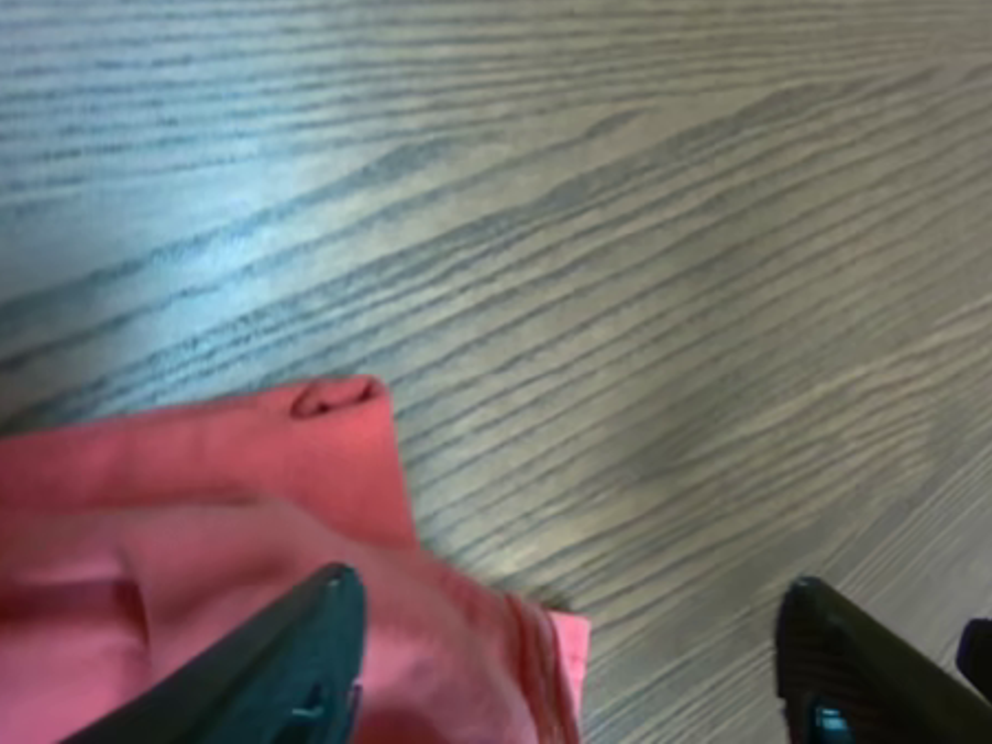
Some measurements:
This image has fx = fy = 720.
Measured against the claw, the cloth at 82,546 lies left.
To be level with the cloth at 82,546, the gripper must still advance 3.1 centimetres.
